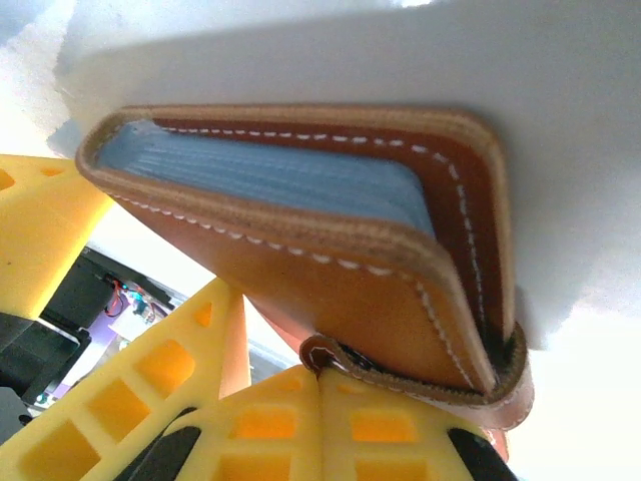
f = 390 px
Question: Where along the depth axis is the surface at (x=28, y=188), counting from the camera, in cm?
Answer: It's roughly 11.1 centimeters from the lens.

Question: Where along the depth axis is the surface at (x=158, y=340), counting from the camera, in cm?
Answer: It's roughly 8.9 centimeters from the lens.

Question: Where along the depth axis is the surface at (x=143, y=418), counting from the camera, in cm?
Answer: It's roughly 8.2 centimeters from the lens.

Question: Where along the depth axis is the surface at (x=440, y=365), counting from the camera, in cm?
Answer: It's roughly 6.5 centimeters from the lens.

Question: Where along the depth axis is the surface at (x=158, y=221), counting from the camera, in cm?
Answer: It's roughly 7.0 centimeters from the lens.

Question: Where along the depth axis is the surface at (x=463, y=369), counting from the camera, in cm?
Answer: It's roughly 6.3 centimeters from the lens.

